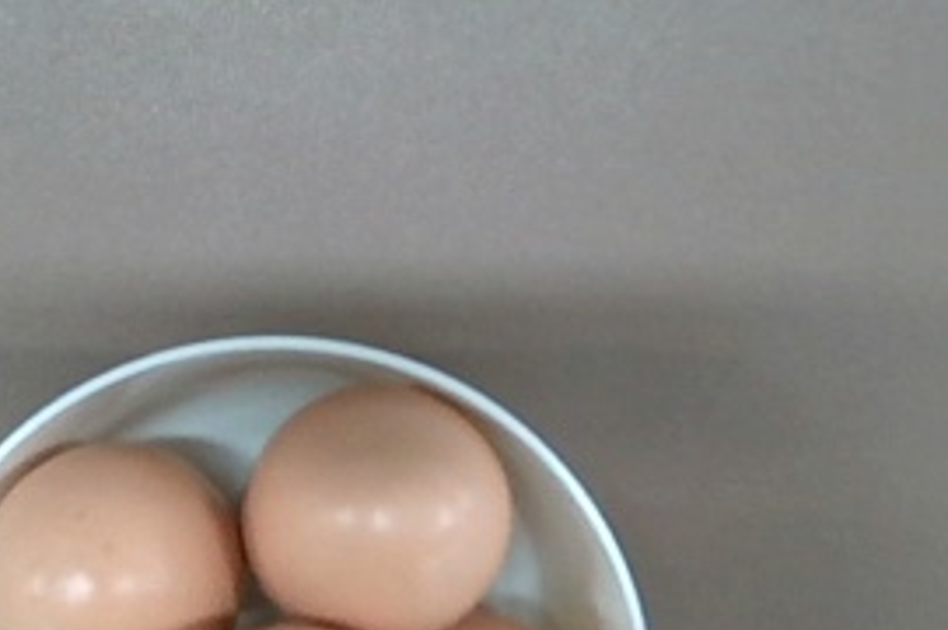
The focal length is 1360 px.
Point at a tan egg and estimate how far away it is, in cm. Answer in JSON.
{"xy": [383, 495], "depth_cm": 20.5}
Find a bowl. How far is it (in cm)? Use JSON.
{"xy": [211, 400], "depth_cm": 23.4}
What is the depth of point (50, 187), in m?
0.244
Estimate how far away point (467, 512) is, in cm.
20.7
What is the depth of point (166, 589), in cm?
20.5
